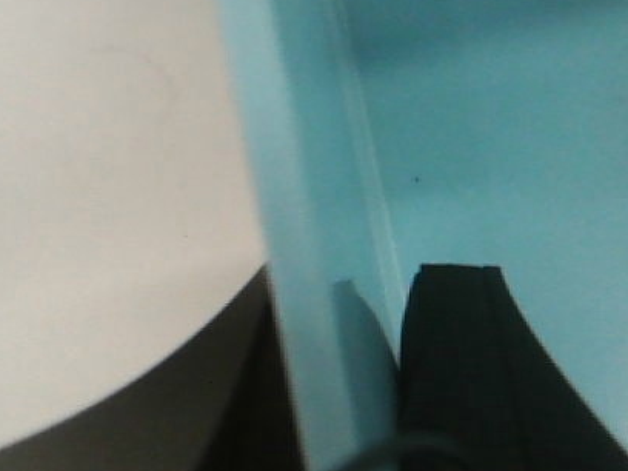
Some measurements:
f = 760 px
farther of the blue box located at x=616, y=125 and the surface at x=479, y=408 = blue box located at x=616, y=125
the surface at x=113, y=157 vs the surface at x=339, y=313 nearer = surface at x=339, y=313
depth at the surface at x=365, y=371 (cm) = 9
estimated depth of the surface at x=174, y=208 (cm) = 20
